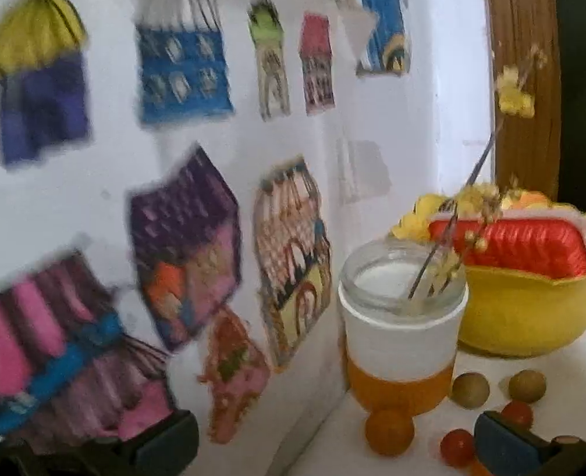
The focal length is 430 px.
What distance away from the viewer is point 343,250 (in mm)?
288

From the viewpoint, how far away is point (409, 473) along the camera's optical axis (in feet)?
0.757

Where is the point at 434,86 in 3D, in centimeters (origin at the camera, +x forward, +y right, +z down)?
(45.4, 15.6, -17.9)

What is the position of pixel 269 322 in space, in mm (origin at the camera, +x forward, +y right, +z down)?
(209, -12, 41)

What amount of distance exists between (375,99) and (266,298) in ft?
0.639

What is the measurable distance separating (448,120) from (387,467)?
0.383m

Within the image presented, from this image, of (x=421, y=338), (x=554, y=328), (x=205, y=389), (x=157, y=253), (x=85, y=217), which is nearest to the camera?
(x=85, y=217)

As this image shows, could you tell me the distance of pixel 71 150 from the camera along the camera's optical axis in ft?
0.378

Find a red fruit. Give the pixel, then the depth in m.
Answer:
(456, 446), 0.226 m

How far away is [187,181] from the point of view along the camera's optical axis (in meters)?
0.157

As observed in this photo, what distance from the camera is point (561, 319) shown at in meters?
0.277

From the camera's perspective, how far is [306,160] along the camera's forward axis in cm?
24.2

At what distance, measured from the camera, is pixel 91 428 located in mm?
125

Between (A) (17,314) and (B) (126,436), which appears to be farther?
(B) (126,436)

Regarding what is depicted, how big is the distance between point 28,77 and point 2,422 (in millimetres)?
100

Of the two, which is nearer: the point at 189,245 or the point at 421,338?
the point at 189,245

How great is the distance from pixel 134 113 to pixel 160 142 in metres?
0.015

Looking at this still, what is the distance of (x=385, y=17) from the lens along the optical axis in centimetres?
32.2
